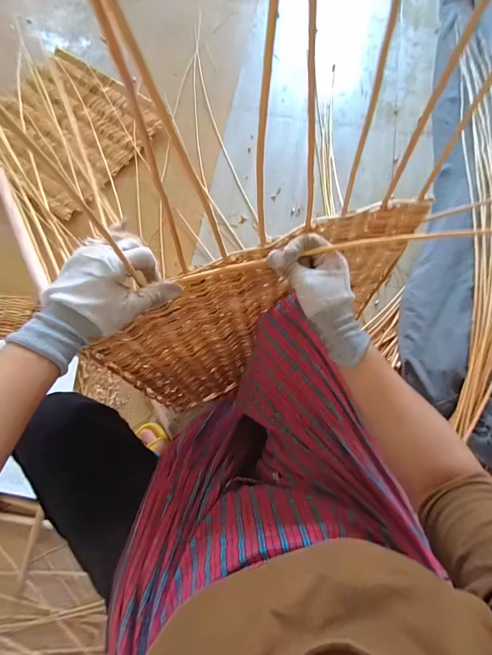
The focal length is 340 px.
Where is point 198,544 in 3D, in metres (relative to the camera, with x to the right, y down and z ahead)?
(-0.063, 0.291, 0.459)

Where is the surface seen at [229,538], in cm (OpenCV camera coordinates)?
(-2.1, 27.4, 44.2)

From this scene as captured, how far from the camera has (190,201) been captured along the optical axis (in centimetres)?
106.7

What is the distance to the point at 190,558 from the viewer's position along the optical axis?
448 mm

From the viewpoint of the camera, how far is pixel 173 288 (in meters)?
0.402

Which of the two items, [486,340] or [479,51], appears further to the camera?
[479,51]

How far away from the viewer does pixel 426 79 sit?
117.4cm

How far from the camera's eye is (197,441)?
0.626 metres

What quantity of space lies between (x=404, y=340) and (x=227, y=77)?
110.6 cm

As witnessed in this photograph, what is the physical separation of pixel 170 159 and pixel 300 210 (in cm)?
46.4

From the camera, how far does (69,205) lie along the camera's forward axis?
1067 millimetres

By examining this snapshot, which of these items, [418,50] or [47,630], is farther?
[418,50]

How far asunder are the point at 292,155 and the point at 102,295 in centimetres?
96.9

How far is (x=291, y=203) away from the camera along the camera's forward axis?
1.057 metres

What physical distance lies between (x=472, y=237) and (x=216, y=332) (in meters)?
0.759

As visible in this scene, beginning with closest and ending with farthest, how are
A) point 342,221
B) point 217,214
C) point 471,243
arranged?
point 342,221 → point 471,243 → point 217,214

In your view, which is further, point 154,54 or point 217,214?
point 154,54

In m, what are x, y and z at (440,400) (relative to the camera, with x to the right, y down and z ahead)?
(0.437, 0.164, 0.736)

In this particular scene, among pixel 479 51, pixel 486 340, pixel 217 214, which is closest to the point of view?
pixel 486 340

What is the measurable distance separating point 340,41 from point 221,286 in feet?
4.423

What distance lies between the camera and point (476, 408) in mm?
711

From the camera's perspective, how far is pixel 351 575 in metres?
0.247

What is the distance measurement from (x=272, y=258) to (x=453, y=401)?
1.929 ft
